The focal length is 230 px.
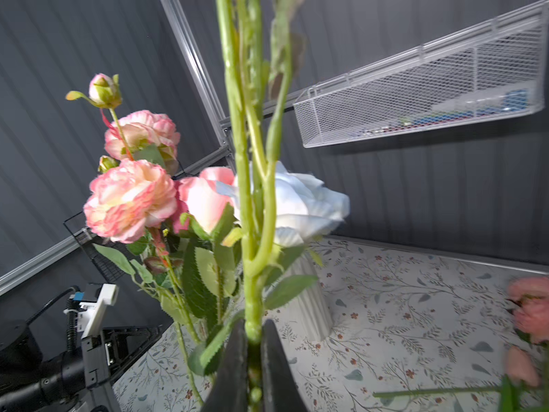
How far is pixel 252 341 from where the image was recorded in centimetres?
7.9

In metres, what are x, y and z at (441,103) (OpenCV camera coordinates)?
(0.287, -0.167, 0.423)

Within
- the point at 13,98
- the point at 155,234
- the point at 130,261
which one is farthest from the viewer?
the point at 13,98

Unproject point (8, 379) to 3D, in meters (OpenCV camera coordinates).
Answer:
(-0.342, 0.210, 0.270)

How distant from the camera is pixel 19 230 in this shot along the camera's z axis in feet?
1.66

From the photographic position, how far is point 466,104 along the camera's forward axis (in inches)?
15.82

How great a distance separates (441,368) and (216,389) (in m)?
0.54

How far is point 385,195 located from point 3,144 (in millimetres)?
967

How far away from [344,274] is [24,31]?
100.2cm

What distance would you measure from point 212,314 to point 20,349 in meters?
0.29

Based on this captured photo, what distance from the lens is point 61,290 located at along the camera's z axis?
1.875 ft

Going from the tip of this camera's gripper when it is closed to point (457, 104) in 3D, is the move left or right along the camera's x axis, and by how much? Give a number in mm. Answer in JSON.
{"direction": "right", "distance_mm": 314}

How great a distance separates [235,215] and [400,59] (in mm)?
494

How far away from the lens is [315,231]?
14.8 cm

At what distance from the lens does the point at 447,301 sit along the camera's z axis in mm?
533

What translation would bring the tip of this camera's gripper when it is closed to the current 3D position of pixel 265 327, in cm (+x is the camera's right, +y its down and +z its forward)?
(0.5, -0.6, -0.9)

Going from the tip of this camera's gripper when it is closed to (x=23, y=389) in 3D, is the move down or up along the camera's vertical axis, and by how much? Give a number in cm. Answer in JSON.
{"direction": "down", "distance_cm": 18.3}

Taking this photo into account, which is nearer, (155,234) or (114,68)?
(155,234)

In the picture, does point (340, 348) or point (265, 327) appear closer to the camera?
point (265, 327)

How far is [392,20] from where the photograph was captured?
469mm

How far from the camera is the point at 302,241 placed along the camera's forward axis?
0.15 m

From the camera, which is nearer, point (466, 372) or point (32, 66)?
point (466, 372)

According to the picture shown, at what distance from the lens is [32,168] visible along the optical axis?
1.695 feet

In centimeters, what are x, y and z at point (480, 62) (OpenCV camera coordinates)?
(30.6, -20.2, 37.0)

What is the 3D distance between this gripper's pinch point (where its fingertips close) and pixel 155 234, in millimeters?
158

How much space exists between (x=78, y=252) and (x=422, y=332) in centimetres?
85.0

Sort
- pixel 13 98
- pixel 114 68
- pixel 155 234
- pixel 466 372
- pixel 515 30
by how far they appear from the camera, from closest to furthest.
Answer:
pixel 155 234
pixel 515 30
pixel 466 372
pixel 13 98
pixel 114 68
